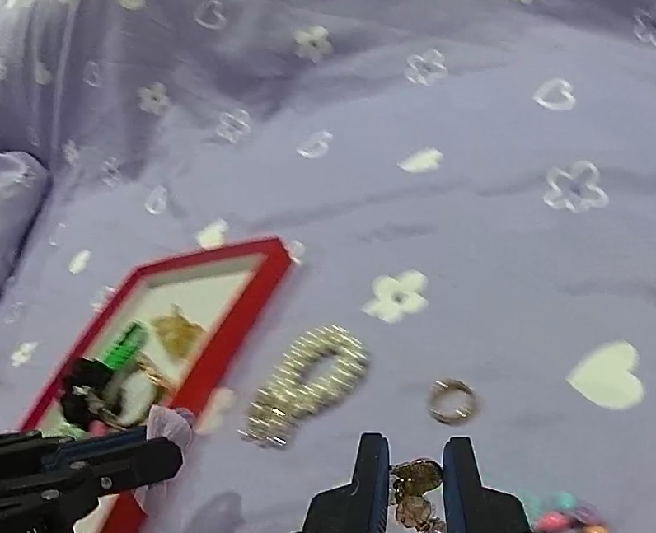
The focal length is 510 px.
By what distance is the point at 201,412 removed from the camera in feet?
1.06

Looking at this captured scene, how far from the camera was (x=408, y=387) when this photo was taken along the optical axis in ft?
0.87

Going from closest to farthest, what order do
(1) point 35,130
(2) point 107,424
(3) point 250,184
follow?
(2) point 107,424 < (3) point 250,184 < (1) point 35,130

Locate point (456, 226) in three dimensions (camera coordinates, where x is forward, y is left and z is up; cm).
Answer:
(34.7, -9.0, 2.8)

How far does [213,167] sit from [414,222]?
0.32 m

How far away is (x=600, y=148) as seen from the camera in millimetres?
342

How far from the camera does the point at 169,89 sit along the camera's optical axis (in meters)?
0.64

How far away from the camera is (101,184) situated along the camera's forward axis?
2.393 ft

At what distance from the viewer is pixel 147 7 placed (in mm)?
591

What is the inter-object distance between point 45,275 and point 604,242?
0.72m

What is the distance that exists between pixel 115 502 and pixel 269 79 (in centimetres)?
49.2

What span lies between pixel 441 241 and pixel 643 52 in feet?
0.96

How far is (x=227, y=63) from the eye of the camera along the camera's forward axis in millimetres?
594

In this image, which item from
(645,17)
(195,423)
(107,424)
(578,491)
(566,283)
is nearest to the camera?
(578,491)

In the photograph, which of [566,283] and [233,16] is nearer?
[566,283]

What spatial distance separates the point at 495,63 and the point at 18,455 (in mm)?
506

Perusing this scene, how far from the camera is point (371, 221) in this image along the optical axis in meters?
0.40

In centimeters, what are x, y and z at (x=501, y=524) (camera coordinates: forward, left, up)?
(7.7, -2.9, -4.5)

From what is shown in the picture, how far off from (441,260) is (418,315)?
4.8 centimetres

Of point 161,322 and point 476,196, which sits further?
point 161,322

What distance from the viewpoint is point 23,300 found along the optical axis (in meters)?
0.67

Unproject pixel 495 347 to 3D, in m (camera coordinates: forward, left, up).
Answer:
(0.257, -0.089, -0.043)

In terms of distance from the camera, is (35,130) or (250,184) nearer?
(250,184)
